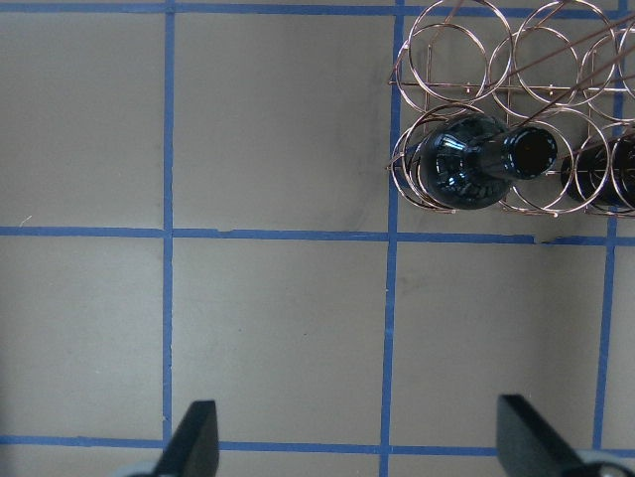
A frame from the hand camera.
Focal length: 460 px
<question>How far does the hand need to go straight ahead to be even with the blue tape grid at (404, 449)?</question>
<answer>13.3 in along the approach axis.</answer>
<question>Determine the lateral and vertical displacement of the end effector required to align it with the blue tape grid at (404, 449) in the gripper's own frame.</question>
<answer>Shift 3.2 in right and 8.3 in down.</answer>
